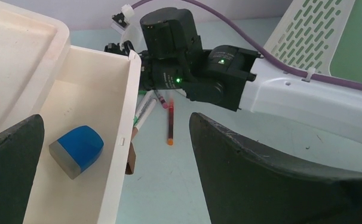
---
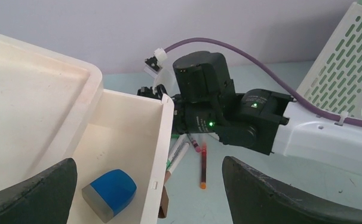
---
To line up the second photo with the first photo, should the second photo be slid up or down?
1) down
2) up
2)

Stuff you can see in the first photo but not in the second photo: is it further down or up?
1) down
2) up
1)

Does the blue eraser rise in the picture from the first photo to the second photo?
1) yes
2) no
2)

